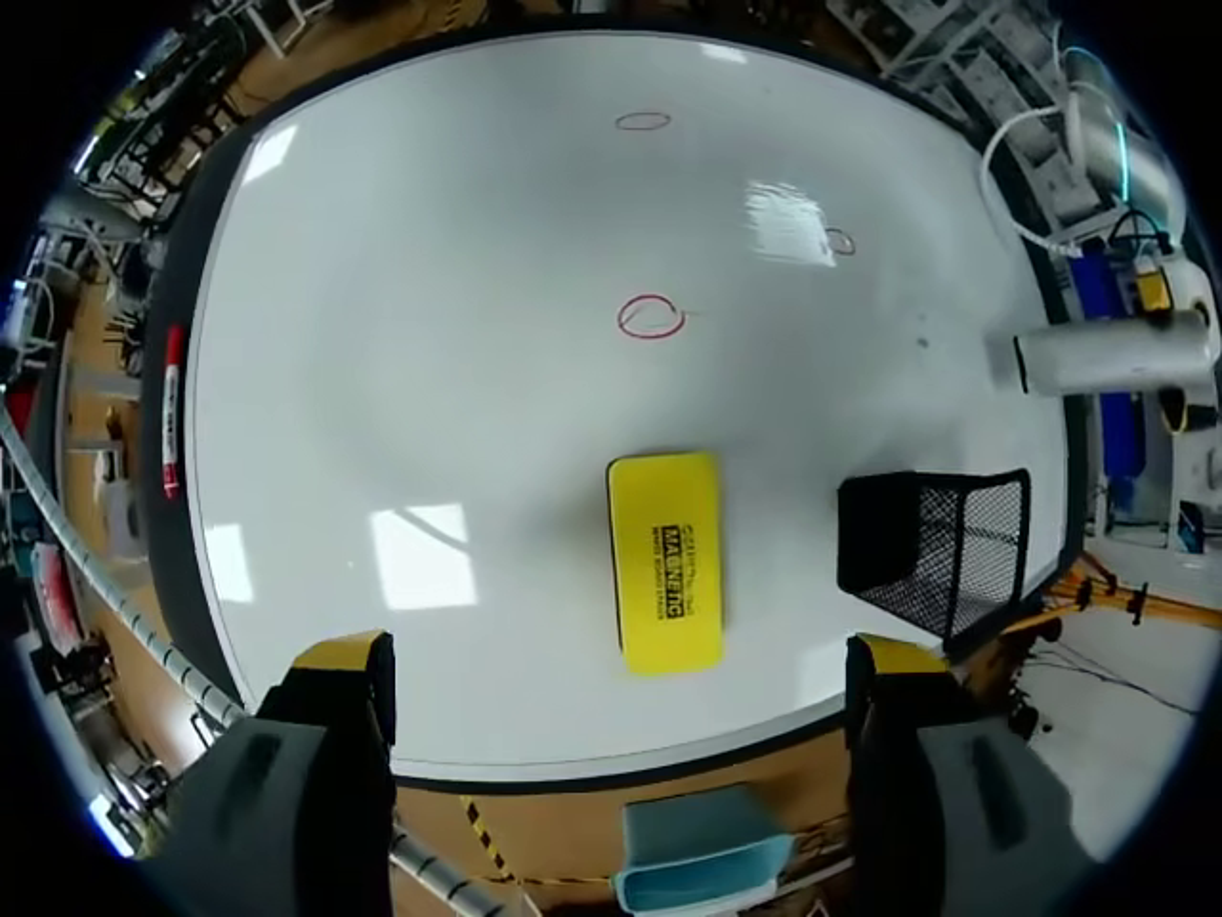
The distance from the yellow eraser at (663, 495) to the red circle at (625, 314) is 0.098 m.
